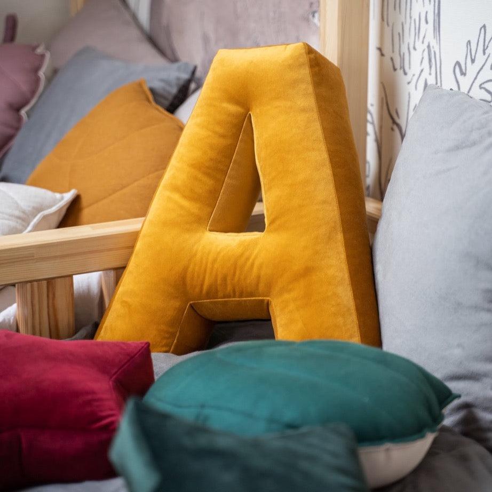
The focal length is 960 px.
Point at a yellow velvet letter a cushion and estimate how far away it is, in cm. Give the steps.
Pixel: (222, 199)
Opposite edges: (197, 348), (314, 52)
Size in the image = √((314 − 197)² + (348 − 52)²) = 318 px
Actual size ≈ 48.2 cm
Depth = focal length × actual size ÷ size in the image = 960 × 48.2 ÷ 318 = 145.5 cm
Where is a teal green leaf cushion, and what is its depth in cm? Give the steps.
Pixel: (312, 397)
Opposite edges: (159, 378), (441, 414)
Size in the image = √((441 − 159)² + (414 − 378)²) = 284 px
Actual size ≈ 32.1 cm
Depth = focal length × actual size ÷ size in the image = 960 × 32.1 ÷ 284 = 108.5 cm
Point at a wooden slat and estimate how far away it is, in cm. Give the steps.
Pixel: (46, 308)
Opposite edges: (15, 286), (74, 328)
Size in the image = √((74 − 15)² + (328 − 286)²) = 72 px
Actual size ≈ 11.5 cm
Depth = focal length × actual size ÷ size in the image = 960 × 11.5 ÷ 72 = 153.3 cm
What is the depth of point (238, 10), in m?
2.028
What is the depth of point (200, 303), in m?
1.460
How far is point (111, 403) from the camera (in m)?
1.146
